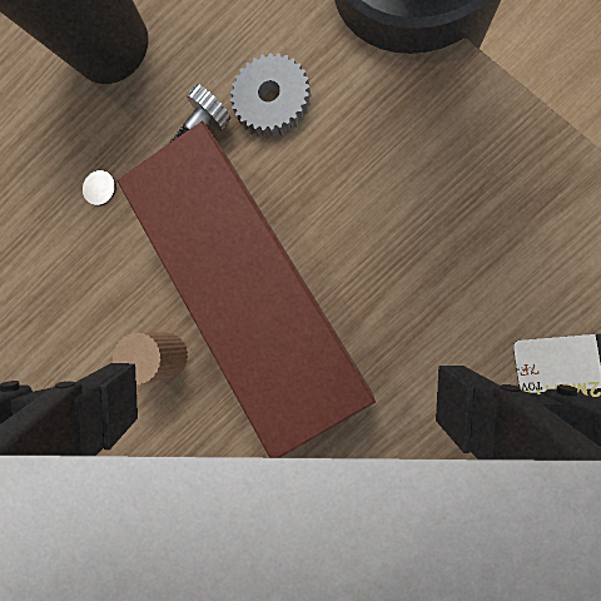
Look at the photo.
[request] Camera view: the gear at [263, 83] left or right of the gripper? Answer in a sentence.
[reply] Horizontally, the gear at [263, 83] is offset from the gripper to the left.
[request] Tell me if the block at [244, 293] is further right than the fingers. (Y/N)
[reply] N.
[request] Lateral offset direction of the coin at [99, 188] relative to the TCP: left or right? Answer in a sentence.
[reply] With the gripper as reference, the coin at [99, 188] sits to the left.
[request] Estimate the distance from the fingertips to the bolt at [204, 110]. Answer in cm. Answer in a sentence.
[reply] The distance separating the bolt at [204, 110] from the fingertips is 15.0 cm.
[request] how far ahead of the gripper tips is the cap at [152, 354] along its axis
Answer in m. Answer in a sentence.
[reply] Along where the gripper points, the separation between its tips and the cap at [152, 354] is 0.042 m.
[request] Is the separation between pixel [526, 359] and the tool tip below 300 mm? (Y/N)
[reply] Y.
